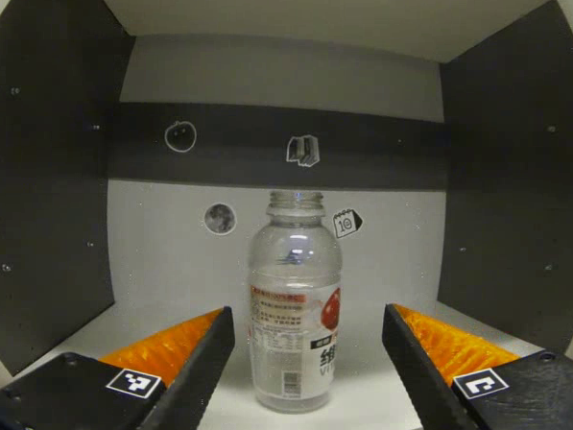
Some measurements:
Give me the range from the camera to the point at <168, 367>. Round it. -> Its depth is about 10 cm.
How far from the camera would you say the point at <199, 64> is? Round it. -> Its depth is about 35 cm.
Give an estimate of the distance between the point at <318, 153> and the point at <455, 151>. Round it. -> Around 20 cm, point to point.
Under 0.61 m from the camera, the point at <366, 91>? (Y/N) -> Y
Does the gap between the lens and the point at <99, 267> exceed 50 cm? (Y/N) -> N
